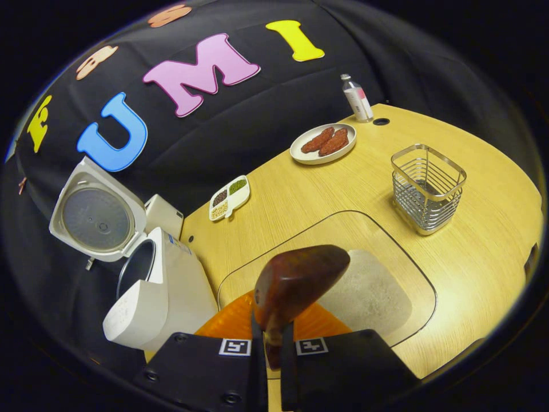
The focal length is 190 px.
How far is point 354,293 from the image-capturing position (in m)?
0.209

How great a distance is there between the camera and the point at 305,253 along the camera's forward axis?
8.1cm

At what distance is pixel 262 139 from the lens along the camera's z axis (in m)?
0.683

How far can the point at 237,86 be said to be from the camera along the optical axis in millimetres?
525

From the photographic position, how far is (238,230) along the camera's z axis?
0.447 meters

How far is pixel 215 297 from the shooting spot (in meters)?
0.323

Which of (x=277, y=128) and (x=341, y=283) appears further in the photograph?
(x=277, y=128)

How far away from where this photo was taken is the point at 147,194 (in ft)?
2.096

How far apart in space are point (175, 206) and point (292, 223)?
0.596 meters

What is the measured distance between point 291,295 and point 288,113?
0.733m

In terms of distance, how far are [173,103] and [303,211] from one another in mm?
625

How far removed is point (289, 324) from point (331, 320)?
1.08 inches

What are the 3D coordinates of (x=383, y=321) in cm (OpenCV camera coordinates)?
(13.9, 16.3, 15.4)

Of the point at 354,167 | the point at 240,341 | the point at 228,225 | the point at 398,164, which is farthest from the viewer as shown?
the point at 228,225

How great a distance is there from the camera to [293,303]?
2.96 inches

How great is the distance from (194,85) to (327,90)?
534 millimetres

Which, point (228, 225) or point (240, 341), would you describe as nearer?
point (240, 341)

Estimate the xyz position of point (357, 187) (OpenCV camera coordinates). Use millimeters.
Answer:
(168, -42, 345)

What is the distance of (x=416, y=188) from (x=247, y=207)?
413 millimetres

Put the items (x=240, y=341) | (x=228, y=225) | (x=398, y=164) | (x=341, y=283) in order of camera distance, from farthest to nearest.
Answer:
(x=228, y=225)
(x=398, y=164)
(x=341, y=283)
(x=240, y=341)

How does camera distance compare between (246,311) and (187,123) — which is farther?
(187,123)

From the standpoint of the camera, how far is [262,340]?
7.2cm

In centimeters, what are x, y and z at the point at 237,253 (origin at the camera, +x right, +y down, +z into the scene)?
(-8.2, 11.9, 39.0)
